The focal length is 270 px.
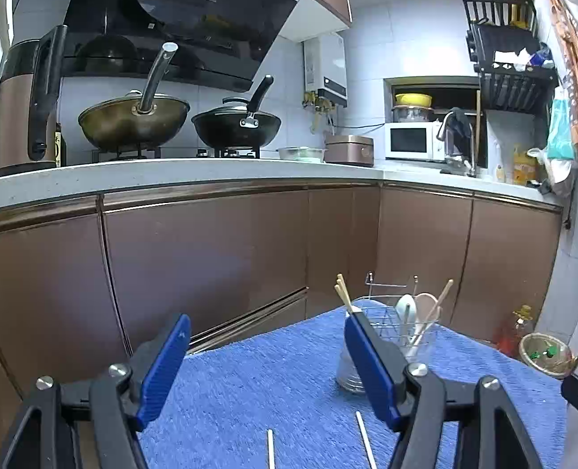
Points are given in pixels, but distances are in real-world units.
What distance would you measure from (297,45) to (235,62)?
0.709 metres

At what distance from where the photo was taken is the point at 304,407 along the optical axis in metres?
0.330

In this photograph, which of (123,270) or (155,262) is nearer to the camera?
(123,270)

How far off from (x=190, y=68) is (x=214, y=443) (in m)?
1.206

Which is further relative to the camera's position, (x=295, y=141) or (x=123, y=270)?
(x=295, y=141)

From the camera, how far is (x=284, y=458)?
243 millimetres

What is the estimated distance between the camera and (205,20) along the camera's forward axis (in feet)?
2.398

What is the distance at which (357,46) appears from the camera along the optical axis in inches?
64.64

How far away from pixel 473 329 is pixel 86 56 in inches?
76.30

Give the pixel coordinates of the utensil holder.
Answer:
[406, 343]

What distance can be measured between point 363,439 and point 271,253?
1.667 ft

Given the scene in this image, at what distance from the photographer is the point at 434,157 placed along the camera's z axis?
1.464m

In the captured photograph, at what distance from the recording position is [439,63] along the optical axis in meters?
1.335

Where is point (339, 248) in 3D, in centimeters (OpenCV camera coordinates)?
(18.7, 5.1, 99.6)

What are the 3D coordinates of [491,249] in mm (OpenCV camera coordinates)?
(877, 56, 934)

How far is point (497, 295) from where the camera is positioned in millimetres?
928

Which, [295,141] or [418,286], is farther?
[295,141]

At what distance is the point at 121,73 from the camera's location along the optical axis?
739 mm
